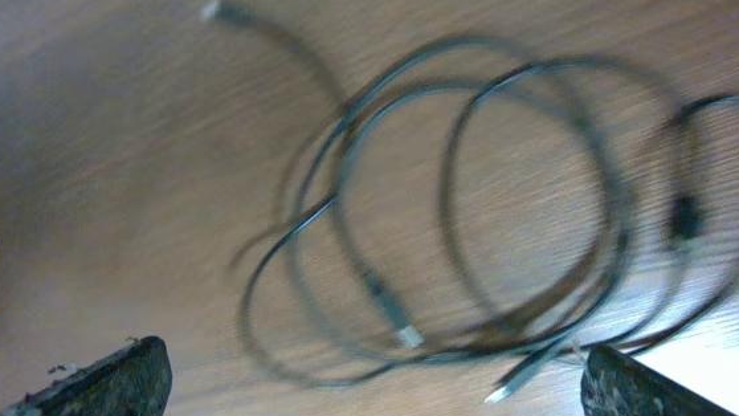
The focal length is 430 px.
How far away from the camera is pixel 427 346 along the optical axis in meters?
0.251

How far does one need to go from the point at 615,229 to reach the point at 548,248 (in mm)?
36

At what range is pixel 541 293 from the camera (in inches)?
9.36

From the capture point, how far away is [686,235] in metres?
0.222

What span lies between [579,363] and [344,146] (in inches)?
7.14

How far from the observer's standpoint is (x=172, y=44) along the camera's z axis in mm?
279

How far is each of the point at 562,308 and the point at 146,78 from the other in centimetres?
29.3

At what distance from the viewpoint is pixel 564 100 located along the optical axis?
0.233 meters

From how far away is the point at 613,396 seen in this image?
0.268 feet

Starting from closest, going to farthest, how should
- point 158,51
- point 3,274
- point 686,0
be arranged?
1. point 686,0
2. point 158,51
3. point 3,274

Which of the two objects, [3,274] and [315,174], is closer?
[315,174]

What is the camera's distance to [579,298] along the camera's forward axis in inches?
9.20

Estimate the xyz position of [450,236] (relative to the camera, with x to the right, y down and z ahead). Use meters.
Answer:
(0.047, 0.016, 0.247)

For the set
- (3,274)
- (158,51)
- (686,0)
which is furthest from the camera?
(3,274)

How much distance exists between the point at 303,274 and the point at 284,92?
0.113 metres

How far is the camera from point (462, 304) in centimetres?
24.6

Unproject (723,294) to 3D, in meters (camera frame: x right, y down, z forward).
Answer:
(0.187, 0.046, 0.220)

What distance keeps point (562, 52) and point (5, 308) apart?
0.402 metres

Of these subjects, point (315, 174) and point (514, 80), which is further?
point (315, 174)

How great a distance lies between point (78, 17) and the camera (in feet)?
0.958

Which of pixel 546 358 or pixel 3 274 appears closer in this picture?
pixel 546 358

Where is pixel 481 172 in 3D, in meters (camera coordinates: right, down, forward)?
(0.064, -0.020, 0.243)

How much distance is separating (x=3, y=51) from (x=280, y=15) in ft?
0.673
